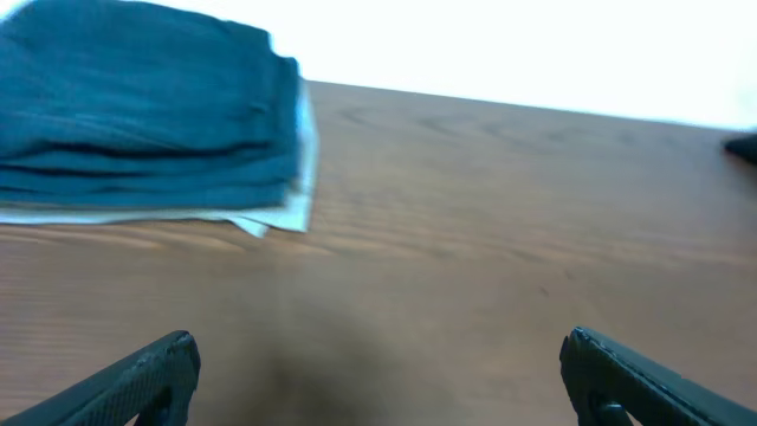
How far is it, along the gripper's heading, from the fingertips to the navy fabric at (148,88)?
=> Around 264 mm forward.
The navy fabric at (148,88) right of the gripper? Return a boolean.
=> False
